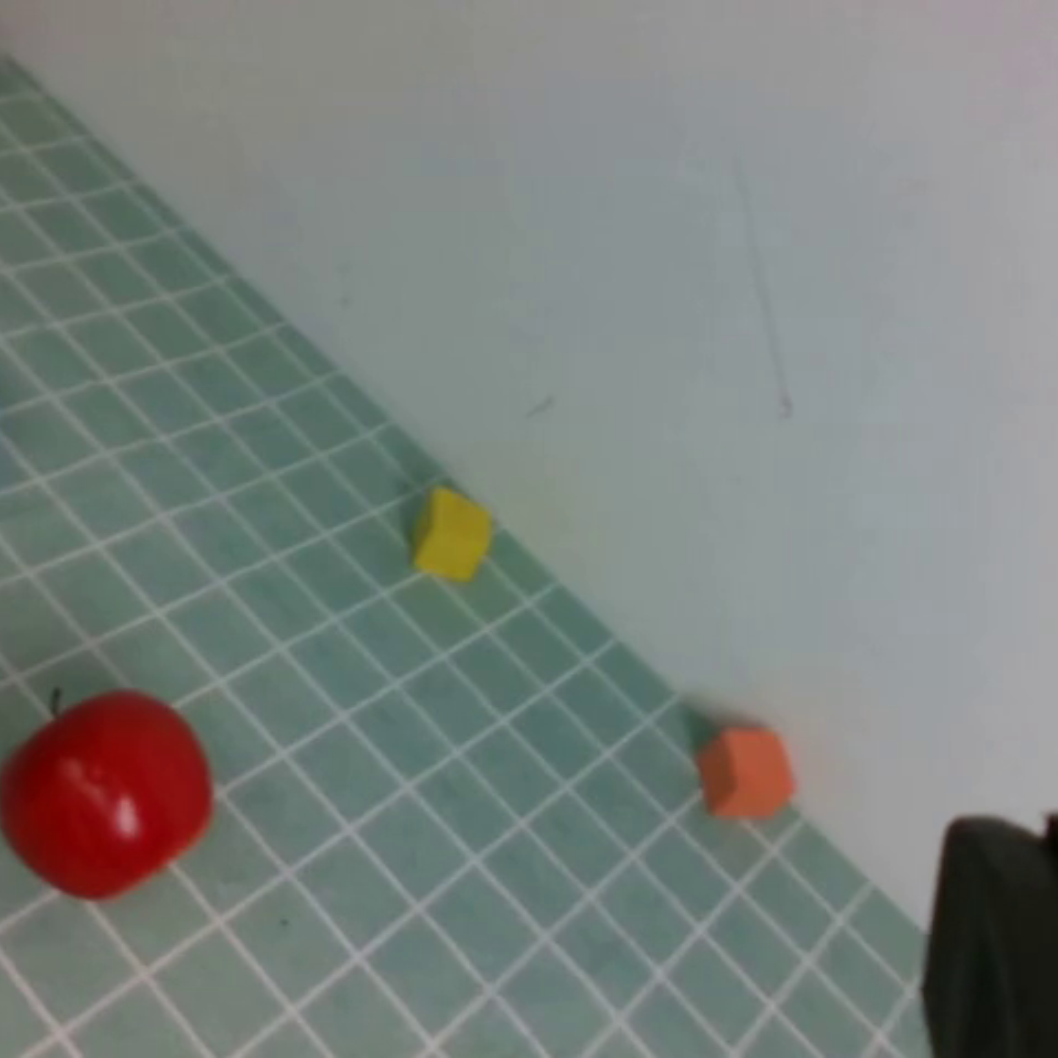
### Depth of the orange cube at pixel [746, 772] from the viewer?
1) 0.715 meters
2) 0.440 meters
1

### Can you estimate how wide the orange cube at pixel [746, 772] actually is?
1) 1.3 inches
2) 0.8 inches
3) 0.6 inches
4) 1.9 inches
4

